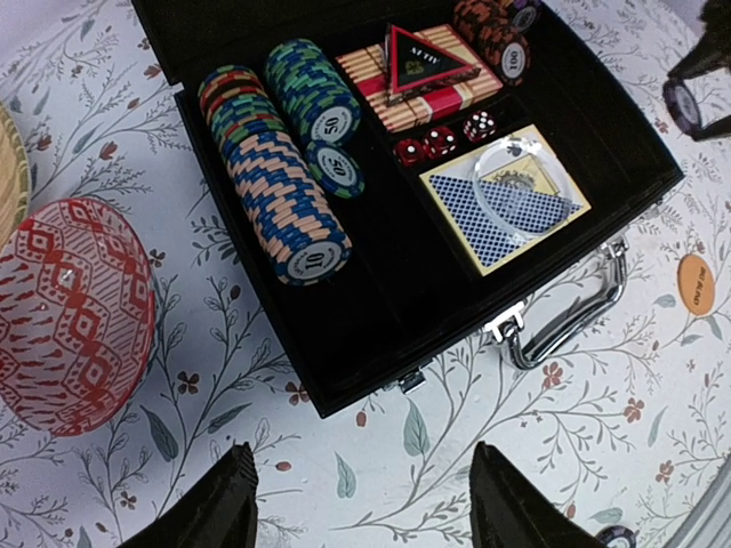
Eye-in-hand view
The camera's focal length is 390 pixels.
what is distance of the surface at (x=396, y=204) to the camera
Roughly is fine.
around 21 centimetres
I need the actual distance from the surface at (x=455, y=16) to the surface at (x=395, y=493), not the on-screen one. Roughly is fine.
around 31 centimetres
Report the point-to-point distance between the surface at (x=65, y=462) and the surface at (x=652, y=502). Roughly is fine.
around 39 centimetres
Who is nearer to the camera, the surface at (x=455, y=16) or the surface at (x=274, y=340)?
the surface at (x=274, y=340)
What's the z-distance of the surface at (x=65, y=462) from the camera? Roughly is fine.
around 17 centimetres
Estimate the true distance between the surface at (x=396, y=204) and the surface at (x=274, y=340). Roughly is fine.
around 10 centimetres
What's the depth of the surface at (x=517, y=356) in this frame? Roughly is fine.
around 20 centimetres
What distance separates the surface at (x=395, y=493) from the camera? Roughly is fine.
around 19 centimetres
